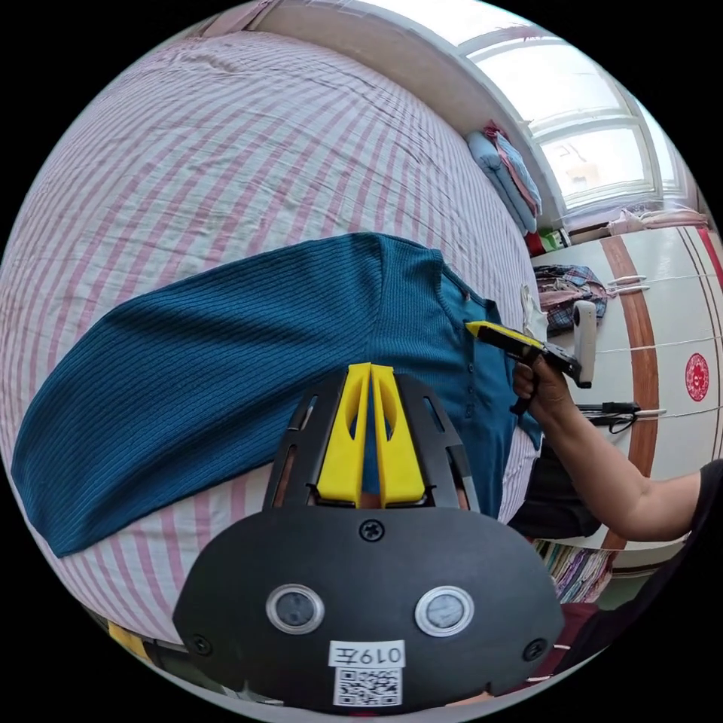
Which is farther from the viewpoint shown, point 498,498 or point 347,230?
point 498,498

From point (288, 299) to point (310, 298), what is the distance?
0.028m

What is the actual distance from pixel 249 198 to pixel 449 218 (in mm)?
521

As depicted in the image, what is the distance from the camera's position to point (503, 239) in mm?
795

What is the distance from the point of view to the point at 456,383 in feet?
1.343

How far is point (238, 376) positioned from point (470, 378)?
0.447 metres

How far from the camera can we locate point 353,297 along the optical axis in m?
0.284

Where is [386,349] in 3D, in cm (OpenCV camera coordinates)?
(3.3, -2.7, 30.2)

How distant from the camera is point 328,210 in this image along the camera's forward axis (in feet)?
0.952

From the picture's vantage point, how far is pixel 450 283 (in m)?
0.440

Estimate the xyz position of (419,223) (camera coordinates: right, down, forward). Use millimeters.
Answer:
(127, -325, 407)

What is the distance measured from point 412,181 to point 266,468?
673 millimetres

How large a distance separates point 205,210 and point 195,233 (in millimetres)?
39

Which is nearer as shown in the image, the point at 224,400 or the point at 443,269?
the point at 224,400

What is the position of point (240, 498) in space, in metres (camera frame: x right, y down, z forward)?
(-0.142, 0.152, 0.194)

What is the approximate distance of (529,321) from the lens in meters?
0.799

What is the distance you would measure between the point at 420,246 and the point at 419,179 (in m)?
0.286

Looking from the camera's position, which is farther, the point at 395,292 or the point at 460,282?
the point at 460,282

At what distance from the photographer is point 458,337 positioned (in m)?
0.427

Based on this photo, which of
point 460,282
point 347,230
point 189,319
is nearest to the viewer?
point 189,319

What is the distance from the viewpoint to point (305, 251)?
0.823ft

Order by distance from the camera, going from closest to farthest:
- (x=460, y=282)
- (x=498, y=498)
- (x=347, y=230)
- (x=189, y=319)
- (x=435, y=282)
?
1. (x=189, y=319)
2. (x=347, y=230)
3. (x=435, y=282)
4. (x=460, y=282)
5. (x=498, y=498)

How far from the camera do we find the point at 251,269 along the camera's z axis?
213 millimetres
